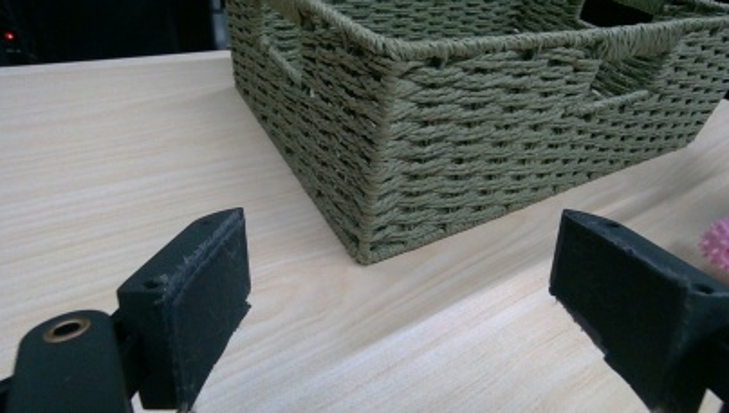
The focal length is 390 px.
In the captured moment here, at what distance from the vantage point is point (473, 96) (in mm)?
191

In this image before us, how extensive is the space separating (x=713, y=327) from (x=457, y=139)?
5.86 inches

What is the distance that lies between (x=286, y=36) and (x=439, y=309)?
1.000 ft

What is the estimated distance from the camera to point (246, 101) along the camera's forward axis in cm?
35.2

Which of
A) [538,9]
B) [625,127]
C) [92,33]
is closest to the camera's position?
[625,127]

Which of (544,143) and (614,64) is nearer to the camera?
(544,143)

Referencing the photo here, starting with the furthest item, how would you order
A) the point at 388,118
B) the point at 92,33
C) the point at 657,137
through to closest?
the point at 92,33 > the point at 657,137 > the point at 388,118

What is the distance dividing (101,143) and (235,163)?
0.102 m

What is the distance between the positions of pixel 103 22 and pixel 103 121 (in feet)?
3.136

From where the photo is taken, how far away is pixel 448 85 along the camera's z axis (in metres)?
0.179

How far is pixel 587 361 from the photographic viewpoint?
0.638ft

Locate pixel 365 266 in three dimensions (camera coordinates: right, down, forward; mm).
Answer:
(1, 35, 228)

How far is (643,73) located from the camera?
0.379 meters

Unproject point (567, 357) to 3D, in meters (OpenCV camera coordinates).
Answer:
(0.102, 0.076, 0.195)

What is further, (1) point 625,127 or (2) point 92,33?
(2) point 92,33

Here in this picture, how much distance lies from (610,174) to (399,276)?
22.6 centimetres

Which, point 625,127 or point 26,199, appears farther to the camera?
point 625,127

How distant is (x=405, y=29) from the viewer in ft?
1.430

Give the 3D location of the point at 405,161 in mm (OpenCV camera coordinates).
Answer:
(20, -22, 193)

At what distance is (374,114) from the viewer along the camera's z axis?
175 mm

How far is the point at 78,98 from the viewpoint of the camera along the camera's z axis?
336 millimetres

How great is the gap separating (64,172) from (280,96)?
15.3cm

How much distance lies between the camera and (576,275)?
9.0cm
